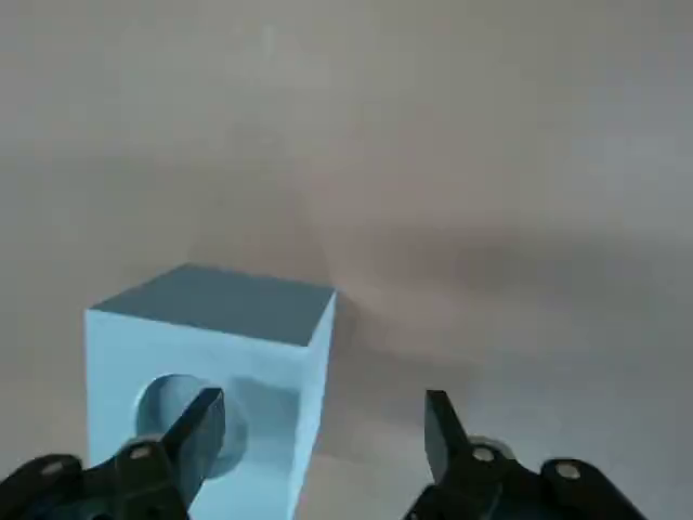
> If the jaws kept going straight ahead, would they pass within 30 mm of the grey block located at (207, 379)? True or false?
false
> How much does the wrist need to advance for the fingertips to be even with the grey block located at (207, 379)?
13 mm
